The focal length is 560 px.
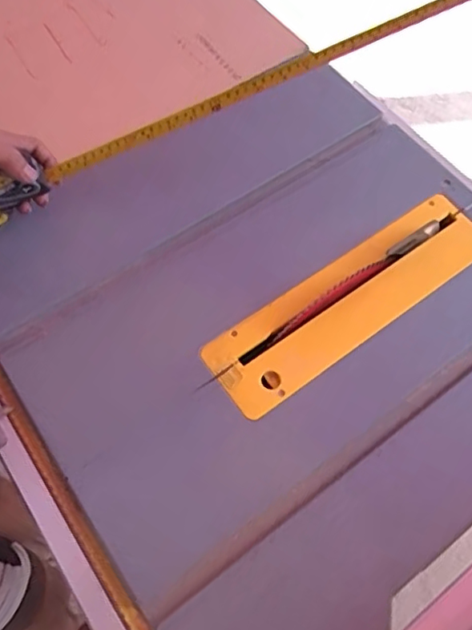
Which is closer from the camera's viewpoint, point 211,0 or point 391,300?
point 391,300

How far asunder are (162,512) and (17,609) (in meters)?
0.322

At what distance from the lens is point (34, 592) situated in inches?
28.33

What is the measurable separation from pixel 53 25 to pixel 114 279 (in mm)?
434

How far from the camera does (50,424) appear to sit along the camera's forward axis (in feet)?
1.798

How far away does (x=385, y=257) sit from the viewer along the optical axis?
2.021 ft

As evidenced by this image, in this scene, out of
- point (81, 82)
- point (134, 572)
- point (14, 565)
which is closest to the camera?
point (134, 572)

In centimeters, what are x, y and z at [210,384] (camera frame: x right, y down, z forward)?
(-2.6, 7.0, 56.9)

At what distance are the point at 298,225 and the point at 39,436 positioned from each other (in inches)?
14.50

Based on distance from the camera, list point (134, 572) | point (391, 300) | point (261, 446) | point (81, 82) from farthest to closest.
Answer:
point (81, 82) → point (391, 300) → point (261, 446) → point (134, 572)

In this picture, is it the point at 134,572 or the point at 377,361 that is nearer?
the point at 134,572

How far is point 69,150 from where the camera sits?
0.784 meters

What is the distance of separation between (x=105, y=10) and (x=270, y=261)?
0.484 m

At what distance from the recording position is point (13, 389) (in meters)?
0.571

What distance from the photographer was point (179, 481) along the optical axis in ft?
1.773

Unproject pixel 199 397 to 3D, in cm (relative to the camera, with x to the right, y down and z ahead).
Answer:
(-3.6, 8.2, 56.4)

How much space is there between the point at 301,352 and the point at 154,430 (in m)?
0.170

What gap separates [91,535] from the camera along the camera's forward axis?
513mm

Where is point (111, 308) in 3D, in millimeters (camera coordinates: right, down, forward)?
(-137, -8, 620)

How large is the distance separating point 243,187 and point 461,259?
0.992ft

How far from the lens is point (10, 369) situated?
1.897 feet

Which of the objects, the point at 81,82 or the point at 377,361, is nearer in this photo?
the point at 377,361

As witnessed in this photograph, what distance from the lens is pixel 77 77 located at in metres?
0.782
